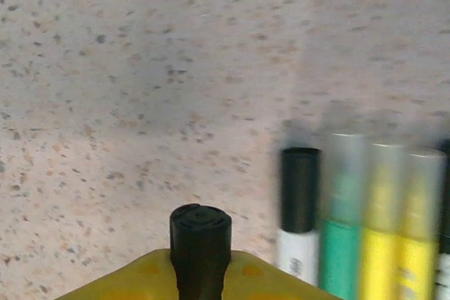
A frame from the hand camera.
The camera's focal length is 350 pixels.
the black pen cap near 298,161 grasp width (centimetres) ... 1.4
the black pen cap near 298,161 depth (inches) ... 5.0
